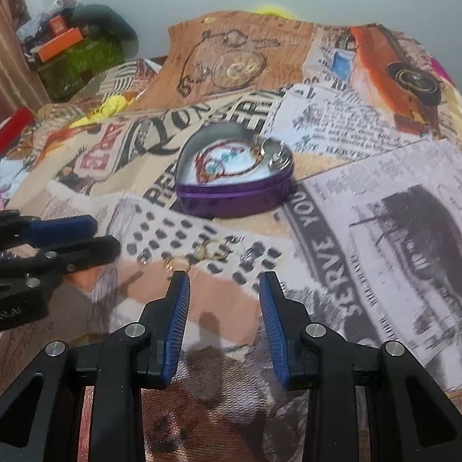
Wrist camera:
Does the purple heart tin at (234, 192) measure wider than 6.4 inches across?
No.
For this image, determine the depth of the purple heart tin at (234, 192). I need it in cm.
20.2
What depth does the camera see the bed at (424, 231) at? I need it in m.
0.165
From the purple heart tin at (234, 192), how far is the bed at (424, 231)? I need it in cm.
15.8
